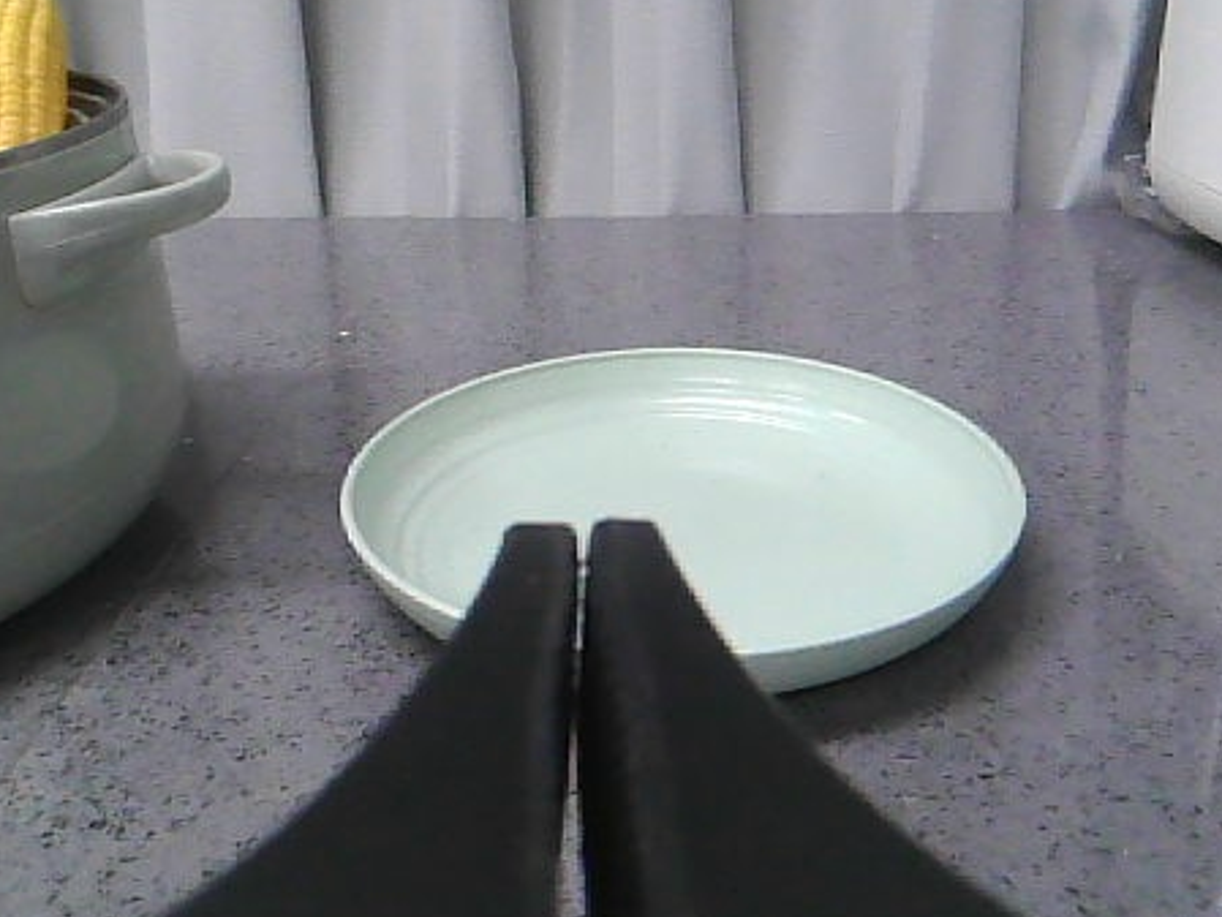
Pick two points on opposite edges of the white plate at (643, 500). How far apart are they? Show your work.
Actual span ≈ 19.2 cm
Opposite edges: (356, 454), (1006, 560)
Apparent span = sqrt((1006 - 356)^2 + (560 - 454)^2) = 659 px
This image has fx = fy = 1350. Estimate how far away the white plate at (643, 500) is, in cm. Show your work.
Distance from the camera = focal length * actual span / apparent span = 1350 * 19.2 / 659 = 39.3 cm
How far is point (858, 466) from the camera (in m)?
0.435
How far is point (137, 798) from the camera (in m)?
0.310
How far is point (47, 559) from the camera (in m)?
0.359
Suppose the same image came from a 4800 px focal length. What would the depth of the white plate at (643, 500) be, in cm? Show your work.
Distance from the camera = focal length * actual span / apparent span = 4800 * 19.2 / 659 = 139.8 cm
